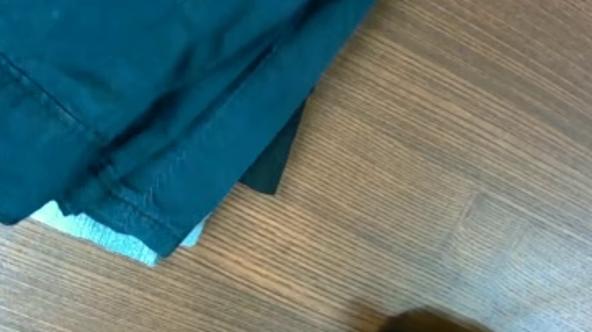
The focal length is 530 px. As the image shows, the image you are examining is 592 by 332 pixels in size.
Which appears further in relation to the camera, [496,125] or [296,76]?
[496,125]

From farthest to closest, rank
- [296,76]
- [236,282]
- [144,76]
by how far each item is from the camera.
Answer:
[236,282] > [296,76] > [144,76]

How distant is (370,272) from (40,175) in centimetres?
17.4

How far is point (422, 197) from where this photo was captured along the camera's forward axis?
0.908ft

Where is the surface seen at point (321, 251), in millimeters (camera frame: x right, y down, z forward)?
(12, 43, 269)

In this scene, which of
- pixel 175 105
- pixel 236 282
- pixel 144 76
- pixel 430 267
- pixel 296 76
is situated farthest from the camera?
pixel 430 267

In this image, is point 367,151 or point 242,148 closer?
point 242,148

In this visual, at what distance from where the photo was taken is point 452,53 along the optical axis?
0.885 feet

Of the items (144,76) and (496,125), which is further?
(496,125)

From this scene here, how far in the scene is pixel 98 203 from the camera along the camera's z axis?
186 mm

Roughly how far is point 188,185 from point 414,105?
126mm

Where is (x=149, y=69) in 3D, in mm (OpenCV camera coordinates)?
(-45, -29, 162)

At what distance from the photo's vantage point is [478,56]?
10.74 inches

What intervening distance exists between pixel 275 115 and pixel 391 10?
94 millimetres

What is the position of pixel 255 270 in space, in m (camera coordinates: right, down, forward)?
(-0.020, 0.053, 0.263)

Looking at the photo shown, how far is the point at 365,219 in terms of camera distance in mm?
272

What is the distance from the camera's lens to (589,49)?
28.5cm

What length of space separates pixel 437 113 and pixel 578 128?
0.081 m

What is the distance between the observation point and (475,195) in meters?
0.283

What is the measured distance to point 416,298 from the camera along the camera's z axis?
0.931 ft

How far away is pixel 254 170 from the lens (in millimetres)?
222

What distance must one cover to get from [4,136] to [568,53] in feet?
0.872

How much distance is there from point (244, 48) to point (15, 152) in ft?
0.263
